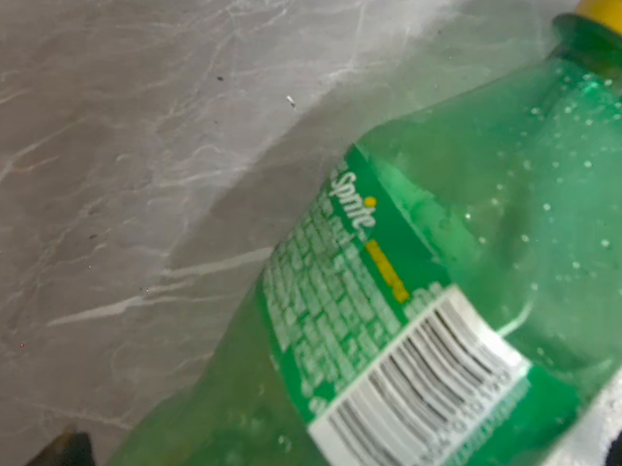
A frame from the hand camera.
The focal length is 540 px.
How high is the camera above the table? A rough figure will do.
The camera is at 140 mm.
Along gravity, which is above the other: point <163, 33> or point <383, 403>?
Point <383, 403> is higher.
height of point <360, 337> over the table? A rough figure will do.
Its height is 60 mm.
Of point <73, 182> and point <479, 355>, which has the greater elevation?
Point <479, 355> is higher.
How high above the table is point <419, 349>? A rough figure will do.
Its height is 63 mm.
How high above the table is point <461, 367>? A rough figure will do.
It's 64 mm up.
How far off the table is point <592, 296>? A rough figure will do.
Its height is 53 mm.
